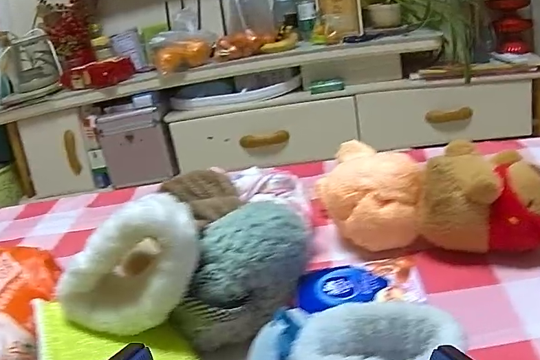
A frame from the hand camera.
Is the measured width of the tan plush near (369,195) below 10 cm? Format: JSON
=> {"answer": true}
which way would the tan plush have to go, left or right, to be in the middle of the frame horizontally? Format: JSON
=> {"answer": "left"}
